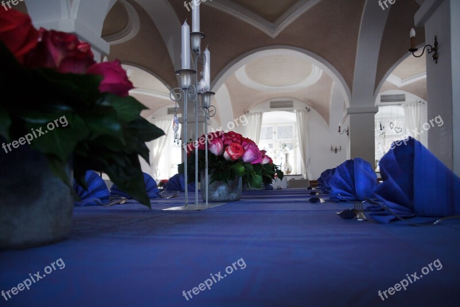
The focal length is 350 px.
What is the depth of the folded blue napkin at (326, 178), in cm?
302.8
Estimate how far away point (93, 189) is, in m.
1.532
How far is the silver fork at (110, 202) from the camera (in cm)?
160.7
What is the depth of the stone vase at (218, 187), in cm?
171.2
